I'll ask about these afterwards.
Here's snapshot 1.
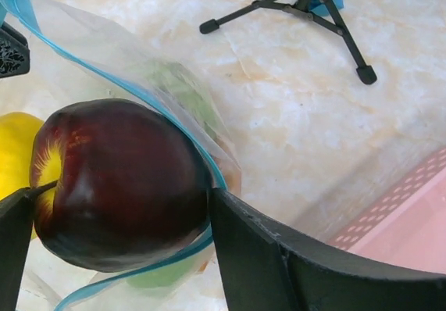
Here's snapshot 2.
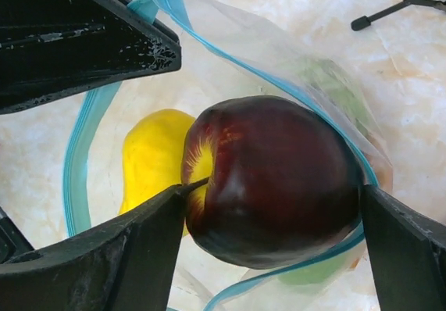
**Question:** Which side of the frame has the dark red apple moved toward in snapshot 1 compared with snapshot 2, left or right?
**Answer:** left

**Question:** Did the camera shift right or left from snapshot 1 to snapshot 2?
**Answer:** left

